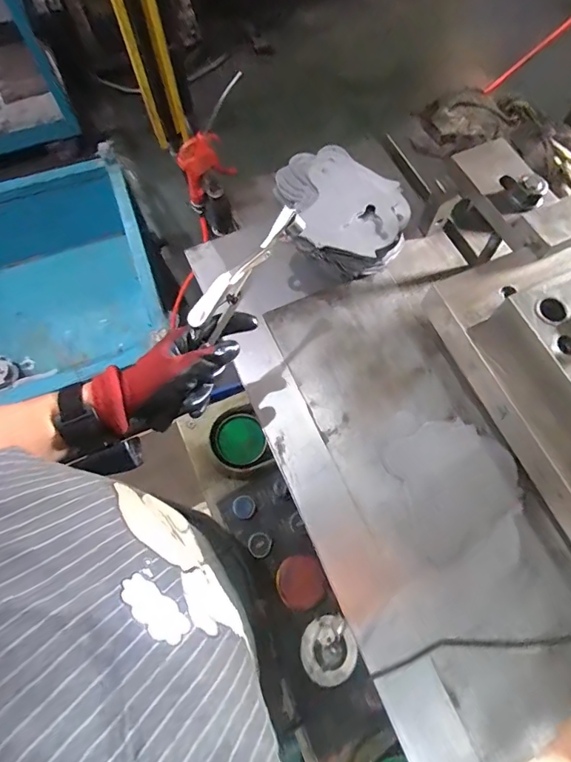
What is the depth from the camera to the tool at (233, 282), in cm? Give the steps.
Opposite edges: (292, 208), (189, 346)
True size across the line of sight ≈ 17.6 cm
Apparent size = √((292 - 189)² + (346 - 208)²) = 172 px
Focal length ≈ 450 px
Depth = focal length × true size / apparent size = 450 × 17.6 / 172 = 46.0 cm
